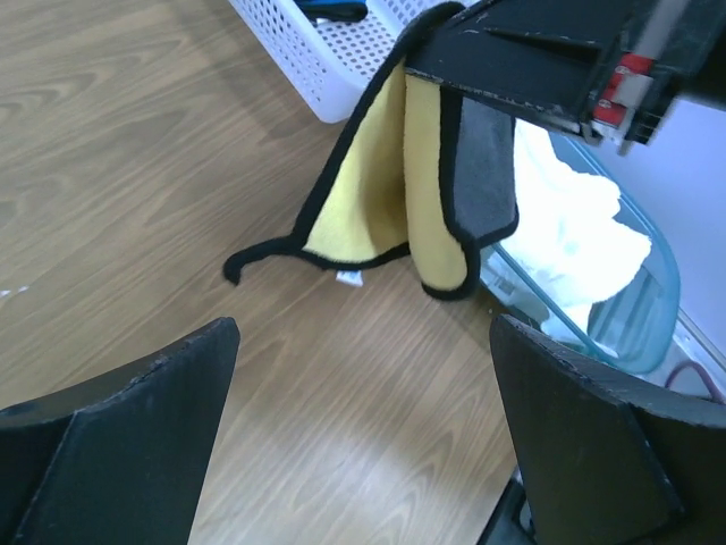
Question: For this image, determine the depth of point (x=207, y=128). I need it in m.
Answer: 0.410 m.

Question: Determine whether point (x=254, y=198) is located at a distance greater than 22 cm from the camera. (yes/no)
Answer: Yes.

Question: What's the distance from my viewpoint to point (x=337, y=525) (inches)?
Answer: 13.1 in.

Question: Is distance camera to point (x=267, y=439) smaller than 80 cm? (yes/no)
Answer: Yes.

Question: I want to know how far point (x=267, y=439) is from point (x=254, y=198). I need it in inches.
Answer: 8.2 in.

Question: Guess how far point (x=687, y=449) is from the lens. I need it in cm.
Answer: 5.8 cm.

